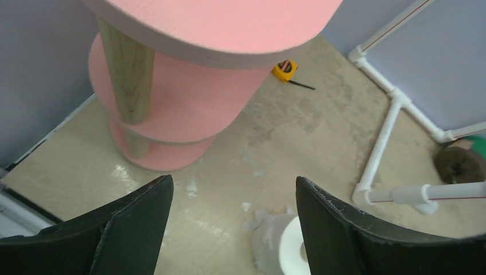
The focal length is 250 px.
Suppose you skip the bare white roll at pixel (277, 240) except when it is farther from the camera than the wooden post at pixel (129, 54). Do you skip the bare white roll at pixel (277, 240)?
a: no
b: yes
a
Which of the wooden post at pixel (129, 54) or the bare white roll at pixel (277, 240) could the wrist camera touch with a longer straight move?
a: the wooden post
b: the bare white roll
b
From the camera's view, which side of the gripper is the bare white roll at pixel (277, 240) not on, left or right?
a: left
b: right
a
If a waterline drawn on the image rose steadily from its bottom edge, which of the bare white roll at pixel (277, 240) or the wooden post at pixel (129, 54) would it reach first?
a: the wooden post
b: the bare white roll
b
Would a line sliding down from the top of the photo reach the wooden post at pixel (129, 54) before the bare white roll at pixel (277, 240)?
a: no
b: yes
b
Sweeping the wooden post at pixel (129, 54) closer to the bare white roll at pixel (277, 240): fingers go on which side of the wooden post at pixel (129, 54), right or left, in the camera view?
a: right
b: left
b
